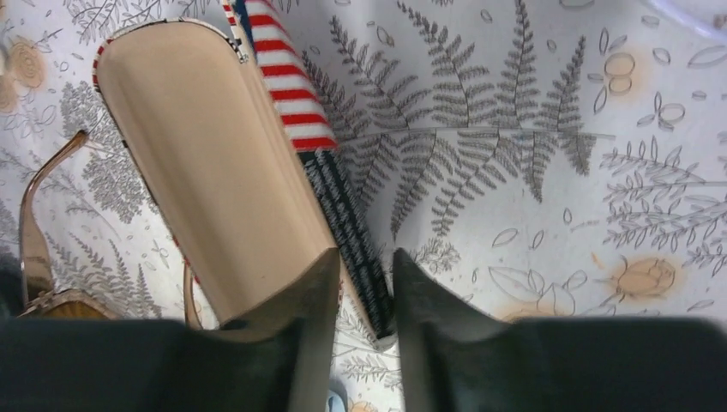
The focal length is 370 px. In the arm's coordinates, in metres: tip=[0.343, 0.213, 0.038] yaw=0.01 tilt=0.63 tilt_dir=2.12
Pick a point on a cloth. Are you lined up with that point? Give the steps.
Cloth: pixel (525, 119)
Where the gripper would land if lowered vertically: (390, 225)
Gap right in the image ≈ 0.054 m
Gap up in the image ≈ 0.052 m
Image right, in the arm's axes = (cos(yaw), sin(yaw)) = (cos(0.01), sin(0.01)) = (1.000, 0.010)
Image up, in the arm's axes = (-sin(yaw), cos(yaw)) = (-0.010, 1.000)
Move = gap right · image right + gap up · image up = 0.054 · (1.000, 0.010) + 0.052 · (-0.010, 1.000) = (0.053, 0.053) m
Goal = tip + move = (0.343, 0.213) + (0.053, 0.053) = (0.396, 0.266) m
Length of the move = √(0.053² + 0.053²) = 0.075 m
Lined up (within 0.02 m)? 0.075 ≥ 0.02, so no
